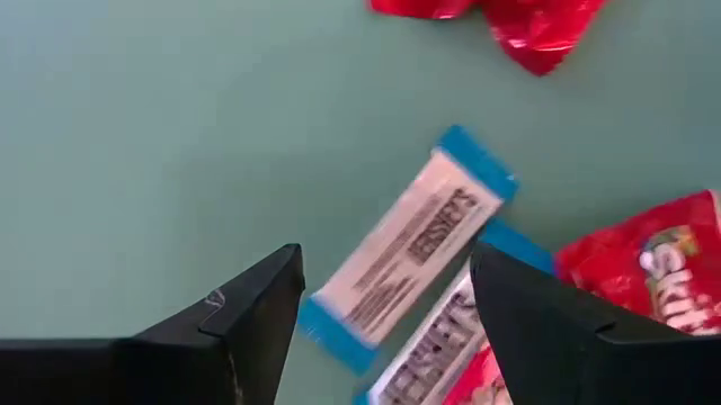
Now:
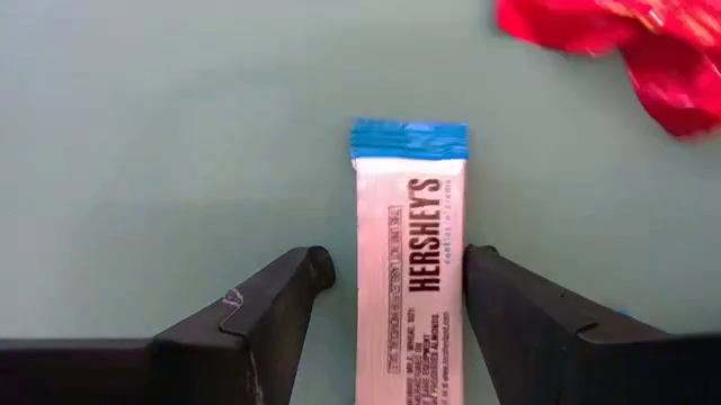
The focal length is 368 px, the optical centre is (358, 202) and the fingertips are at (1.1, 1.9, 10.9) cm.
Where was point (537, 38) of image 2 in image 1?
[409, 12]
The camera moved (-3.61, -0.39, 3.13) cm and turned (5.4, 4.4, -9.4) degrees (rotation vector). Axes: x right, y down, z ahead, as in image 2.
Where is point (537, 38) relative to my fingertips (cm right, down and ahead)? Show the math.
Same point in image 1: (409, 12)
Lens distortion: small
Without the rotation = (409, 12) rotated by (-5.4, -4.4, 9.4) degrees = (405, 63)
Shift in x = 405 - 537 = -132 px
Pixels from centre = 405 - 358 = 47 px
Depth = (focal length * move right - pixels from centre * move ahead) / shift = (368 * (-3.61) - 47 * 3.13) / (-132) = (-1328.48 - 147.11) / (-132) = -1475.59 / (-132) = 11.2 cm
Right of the camera = (x - centre x) * depth / focal length = (537 - 358) * 11.2 / 368 = 5.4 cm
Down from the camera = (y - centre y) * depth / focal length = (38 - 202) * 11.2 / 368 = -5.0 cm
From the fingertips = (right, down, depth) - fingertips = (5.4, -5.0, 11.2) - (1.1, 1.9, 10.9) = (4.3, -6.9, 0.3) cm
If I closed now, would that point be between the fingertips? no
